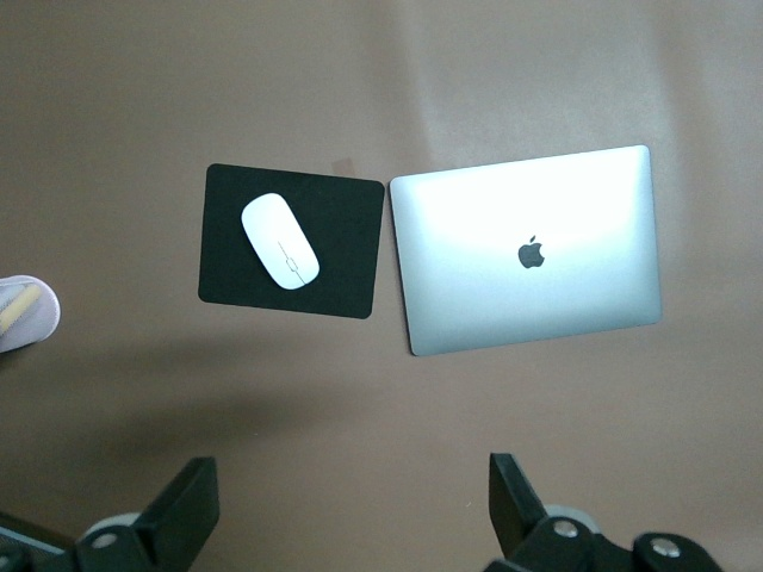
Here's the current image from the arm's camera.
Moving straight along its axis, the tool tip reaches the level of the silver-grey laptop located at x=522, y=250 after 15.0in.
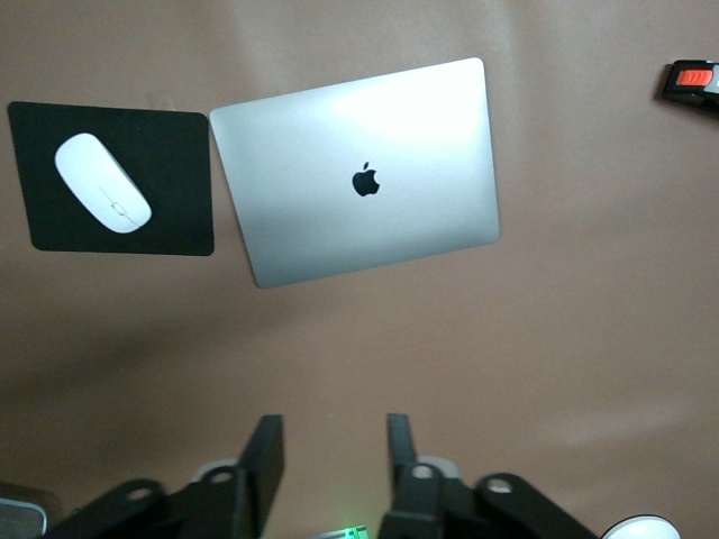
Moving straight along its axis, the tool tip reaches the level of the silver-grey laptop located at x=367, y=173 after 13.7in.
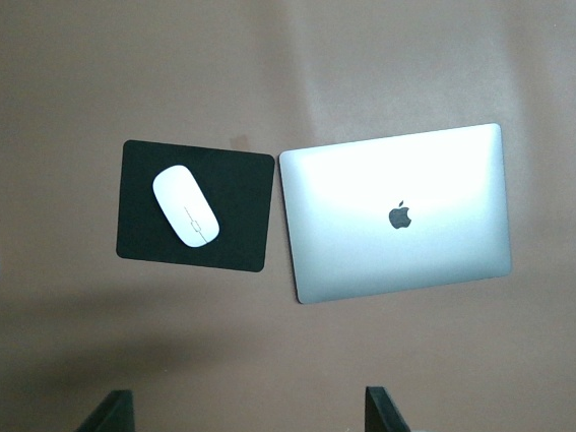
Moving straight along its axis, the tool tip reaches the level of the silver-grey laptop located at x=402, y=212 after 15.0in.
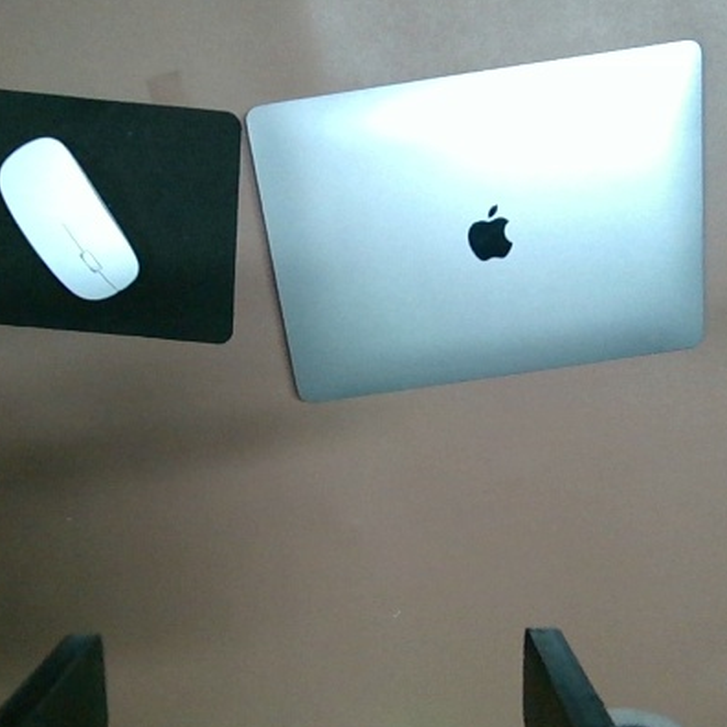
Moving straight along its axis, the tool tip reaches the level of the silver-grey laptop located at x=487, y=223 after 13.5in.
